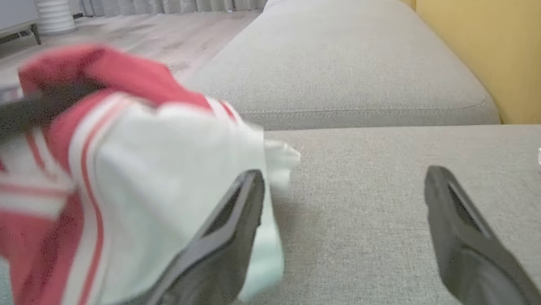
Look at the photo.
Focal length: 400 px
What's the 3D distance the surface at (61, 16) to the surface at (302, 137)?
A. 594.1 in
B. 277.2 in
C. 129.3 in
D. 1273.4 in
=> C. 129.3 in
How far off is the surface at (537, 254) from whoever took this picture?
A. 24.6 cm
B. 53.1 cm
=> A. 24.6 cm
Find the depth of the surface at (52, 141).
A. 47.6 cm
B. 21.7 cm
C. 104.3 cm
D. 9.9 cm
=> B. 21.7 cm
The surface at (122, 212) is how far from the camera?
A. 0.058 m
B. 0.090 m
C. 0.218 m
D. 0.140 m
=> C. 0.218 m
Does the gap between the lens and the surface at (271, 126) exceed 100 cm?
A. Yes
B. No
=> B. No
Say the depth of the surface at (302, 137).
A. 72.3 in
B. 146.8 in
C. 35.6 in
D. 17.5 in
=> D. 17.5 in
